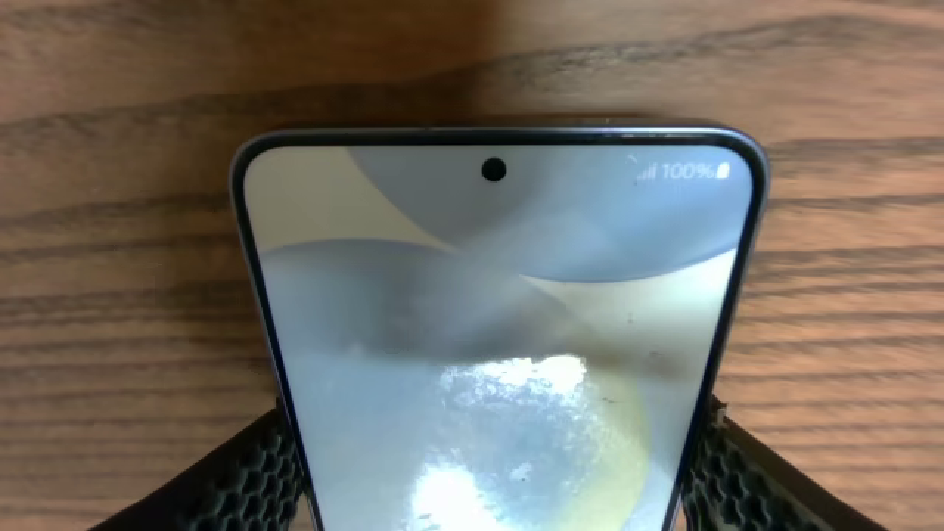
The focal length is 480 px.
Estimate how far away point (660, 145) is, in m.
0.063
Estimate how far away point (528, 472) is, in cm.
8.8
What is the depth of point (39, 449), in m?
0.106
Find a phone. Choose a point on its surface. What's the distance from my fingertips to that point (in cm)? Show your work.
Where the fingertips would meet: at (468, 435), depth ≈ 9.5 cm
Phone: at (496, 267), depth ≈ 7.0 cm
Ahead = object depth - fingertip depth = 7.0 - 9.5 = -2.5 cm
Right of the fingertips ≈ 0.4 cm
Down from the fingertips ≈ -3.4 cm
Distance = √(ahead² + right² + down²) = √((-2.5)² + 0.4² + (-3.4)²) = 4.2 cm
